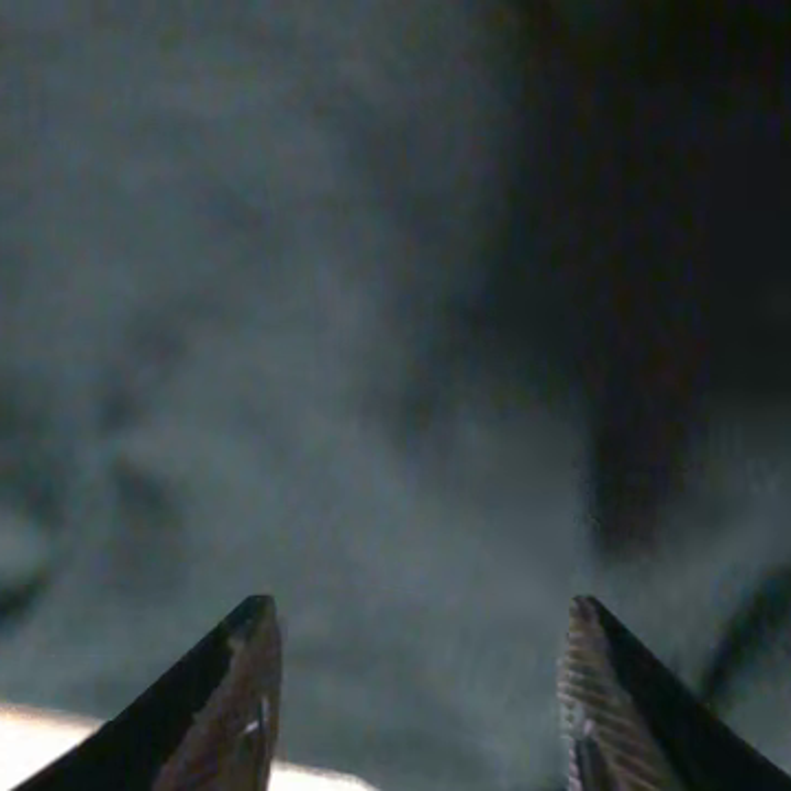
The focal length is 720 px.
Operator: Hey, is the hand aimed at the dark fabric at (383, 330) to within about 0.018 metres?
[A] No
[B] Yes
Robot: A
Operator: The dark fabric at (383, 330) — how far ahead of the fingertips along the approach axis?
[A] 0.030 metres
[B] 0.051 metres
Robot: B
